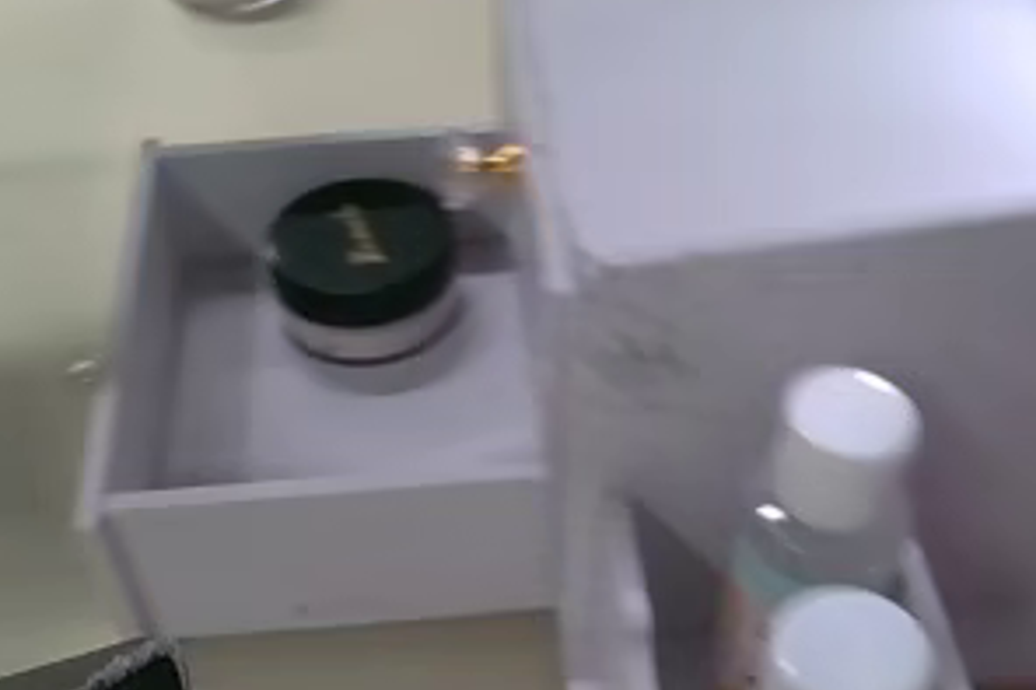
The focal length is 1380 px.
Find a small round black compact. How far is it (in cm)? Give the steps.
Location: (365, 246)
Edge pixels: (271, 271), (453, 271)
Span in pixels = 453 − 271 = 182 px
Physical span ≈ 4.9 cm
Depth = focal length × physical span ÷ span in pixels = 1380 × 4.9 ÷ 182 = 37.2 cm
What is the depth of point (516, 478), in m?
0.301
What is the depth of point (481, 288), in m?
0.404
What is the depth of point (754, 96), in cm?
29.2
